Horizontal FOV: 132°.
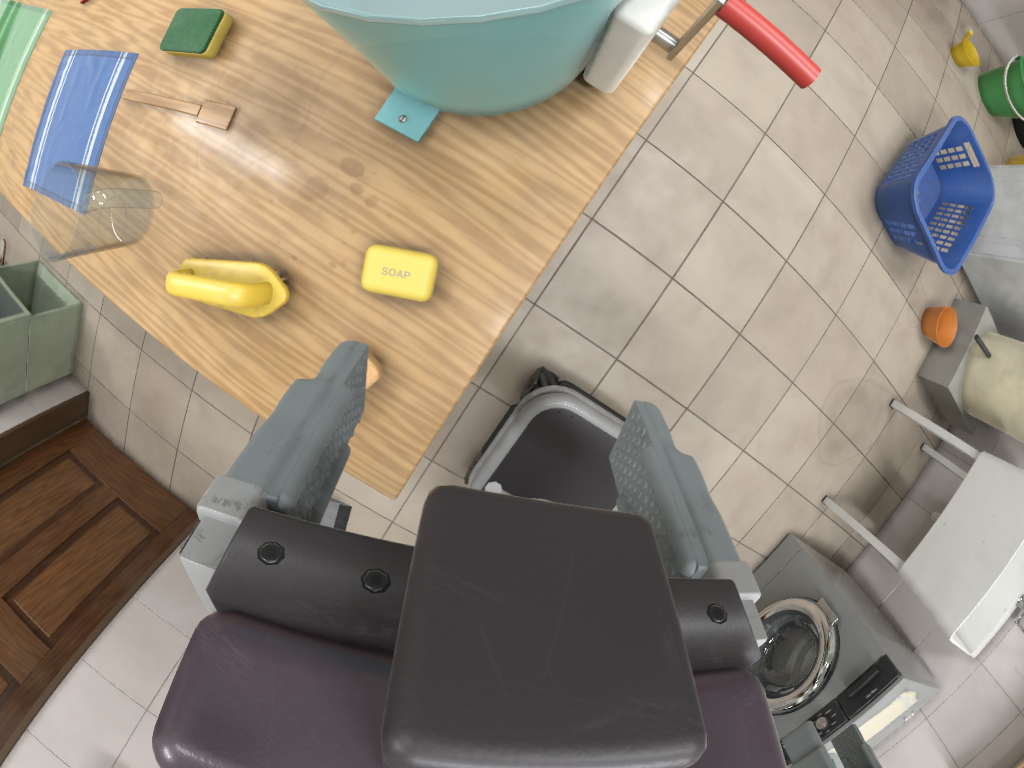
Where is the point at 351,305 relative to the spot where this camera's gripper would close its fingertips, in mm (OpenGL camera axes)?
(-176, 96, -316)

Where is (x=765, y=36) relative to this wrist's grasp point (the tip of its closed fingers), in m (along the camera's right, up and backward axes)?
(0.161, 0.221, -0.024)

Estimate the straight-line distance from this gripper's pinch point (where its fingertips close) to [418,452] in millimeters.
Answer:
392

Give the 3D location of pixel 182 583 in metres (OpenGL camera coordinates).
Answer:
(-1.093, -0.662, -1.083)

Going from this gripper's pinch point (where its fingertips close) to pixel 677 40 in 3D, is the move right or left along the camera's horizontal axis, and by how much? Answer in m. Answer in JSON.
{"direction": "right", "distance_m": 0.134}

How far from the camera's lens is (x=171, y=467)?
144.1 cm

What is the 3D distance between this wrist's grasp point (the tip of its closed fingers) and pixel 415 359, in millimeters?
352

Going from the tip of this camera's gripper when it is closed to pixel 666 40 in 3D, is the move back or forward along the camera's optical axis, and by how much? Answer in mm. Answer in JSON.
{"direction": "forward", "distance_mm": 98}

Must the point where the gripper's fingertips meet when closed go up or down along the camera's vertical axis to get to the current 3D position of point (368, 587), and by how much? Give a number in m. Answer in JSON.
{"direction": "down", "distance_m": 0.024}

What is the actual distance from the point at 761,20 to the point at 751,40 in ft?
0.054

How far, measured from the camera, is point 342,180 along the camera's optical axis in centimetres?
43.1

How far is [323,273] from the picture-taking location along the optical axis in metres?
0.462

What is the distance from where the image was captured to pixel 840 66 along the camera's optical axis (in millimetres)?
990

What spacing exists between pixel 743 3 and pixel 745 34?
2.1cm

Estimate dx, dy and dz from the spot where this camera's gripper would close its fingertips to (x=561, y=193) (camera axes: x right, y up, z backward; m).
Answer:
(0.058, 0.209, -0.281)

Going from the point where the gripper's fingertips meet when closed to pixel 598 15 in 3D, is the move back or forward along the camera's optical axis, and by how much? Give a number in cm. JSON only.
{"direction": "forward", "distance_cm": 6.5}

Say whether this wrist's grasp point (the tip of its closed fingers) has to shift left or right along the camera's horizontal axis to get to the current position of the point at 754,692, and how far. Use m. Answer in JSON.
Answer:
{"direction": "right", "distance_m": 0.046}

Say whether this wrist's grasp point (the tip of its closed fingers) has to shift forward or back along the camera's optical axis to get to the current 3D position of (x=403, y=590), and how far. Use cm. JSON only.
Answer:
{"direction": "back", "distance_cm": 9.6}

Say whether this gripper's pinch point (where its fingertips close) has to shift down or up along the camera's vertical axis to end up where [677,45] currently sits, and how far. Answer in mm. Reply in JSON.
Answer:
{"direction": "up", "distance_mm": 260}

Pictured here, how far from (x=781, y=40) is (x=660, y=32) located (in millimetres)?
108
